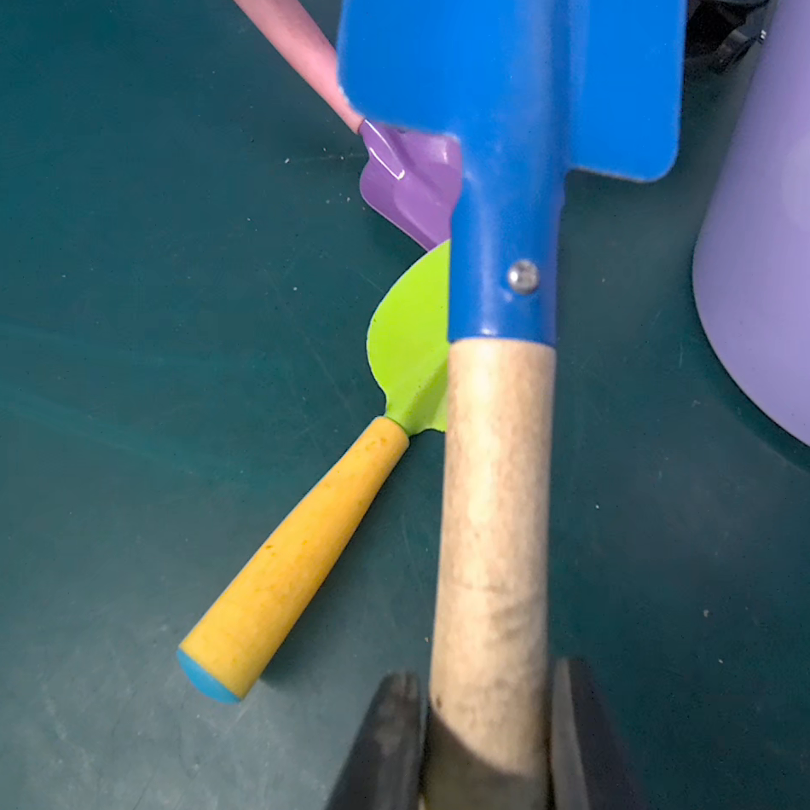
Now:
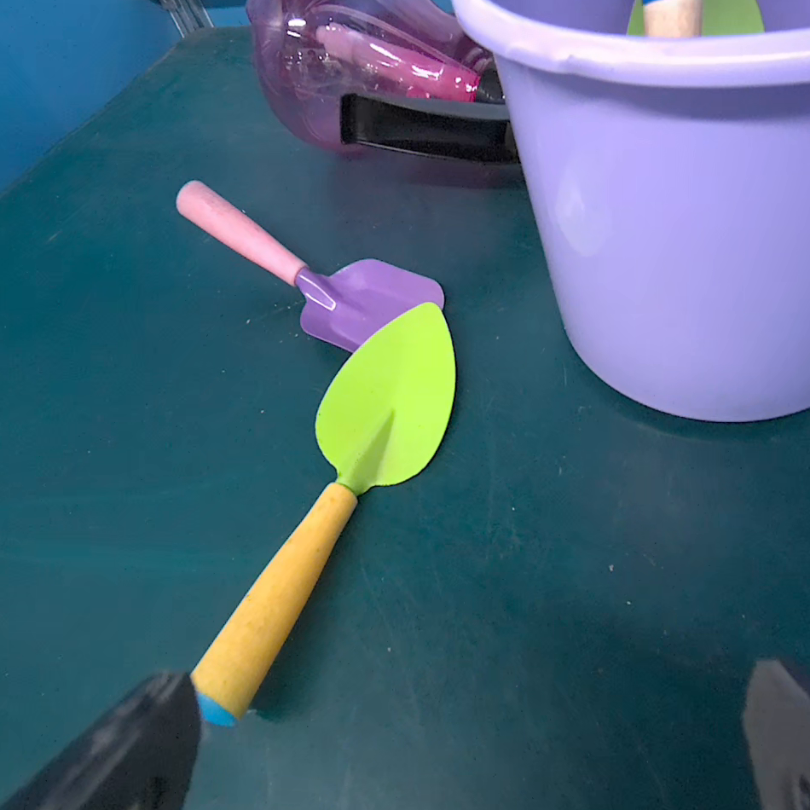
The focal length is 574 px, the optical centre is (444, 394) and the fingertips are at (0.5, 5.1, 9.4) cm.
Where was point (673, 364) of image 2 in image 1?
out of view
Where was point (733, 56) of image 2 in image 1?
out of view
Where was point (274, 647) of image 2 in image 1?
[294, 617]
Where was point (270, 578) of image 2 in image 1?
[299, 529]
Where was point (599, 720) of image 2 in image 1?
[668, 787]
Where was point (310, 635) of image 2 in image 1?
[331, 598]
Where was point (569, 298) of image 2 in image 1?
[717, 264]
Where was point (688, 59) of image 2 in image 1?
out of view
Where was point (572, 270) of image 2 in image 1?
[753, 234]
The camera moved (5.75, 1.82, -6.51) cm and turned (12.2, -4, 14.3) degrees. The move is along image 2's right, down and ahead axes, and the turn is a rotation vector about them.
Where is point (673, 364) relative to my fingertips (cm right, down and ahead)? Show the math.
Same point in image 1: out of view, so can't triangulate
Depth by eye: about 25.1 cm
Right of the camera = (x - centre x) * depth / focal length = (673 - 444) * 25.1 / 574 = 10.0 cm
Down from the camera = (y - centre y) * depth / focal length = (364 - 394) * 25.1 / 574 = -1.3 cm
From the fingertips = (right, down, depth) - fingertips = (10.0, -1.3, 25.1) - (0.5, 5.1, 9.4) = (9.5, -6.4, 15.7) cm
Between the fingers? no
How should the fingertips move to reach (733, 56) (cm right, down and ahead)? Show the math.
Same point in image 1: out of view, so can't triangulate
Depth by eye: about 13.4 cm
Right of the camera: about 6.8 cm
Down from the camera: about -7.3 cm
From the fingertips = (right, down, depth) - fingertips = (6.8, -7.3, 13.4) - (0.5, 5.1, 9.4) = (6.3, -12.4, 4.0) cm
Between the fingers? no
